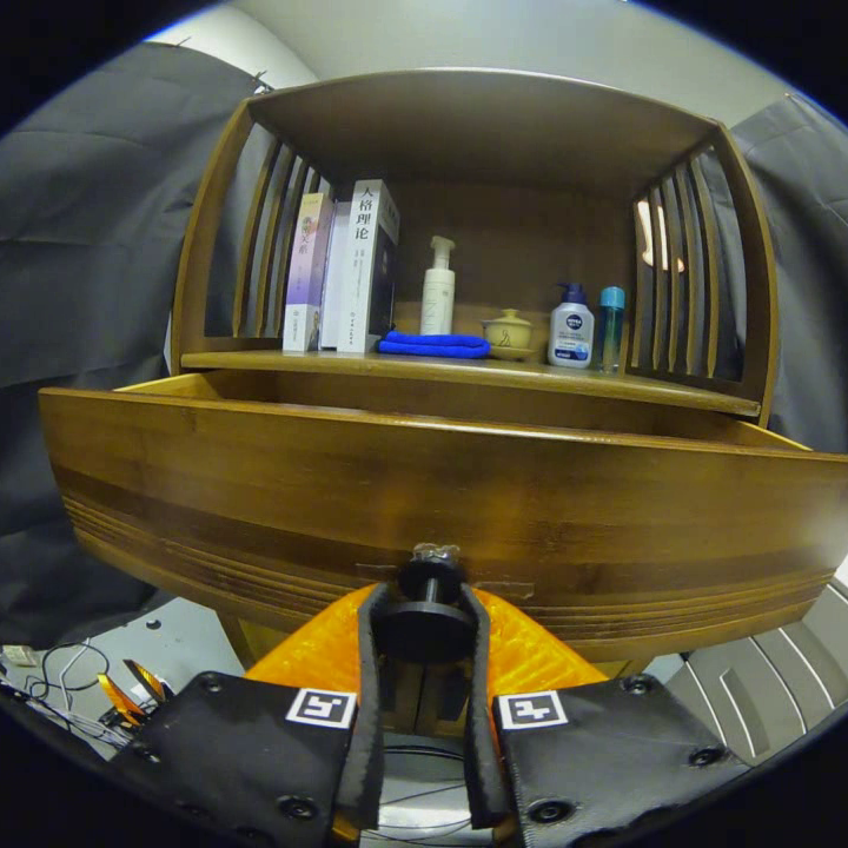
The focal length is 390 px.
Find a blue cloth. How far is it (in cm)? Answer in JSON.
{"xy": [422, 345], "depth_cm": 44.7}
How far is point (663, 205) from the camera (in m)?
0.39
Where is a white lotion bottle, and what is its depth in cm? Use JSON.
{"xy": [438, 296], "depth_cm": 48.6}
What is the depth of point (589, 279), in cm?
55.5
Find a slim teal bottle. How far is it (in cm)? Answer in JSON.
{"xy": [610, 322], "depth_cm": 49.0}
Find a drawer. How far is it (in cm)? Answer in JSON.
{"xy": [260, 484], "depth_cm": 14.7}
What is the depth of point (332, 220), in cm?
41.4
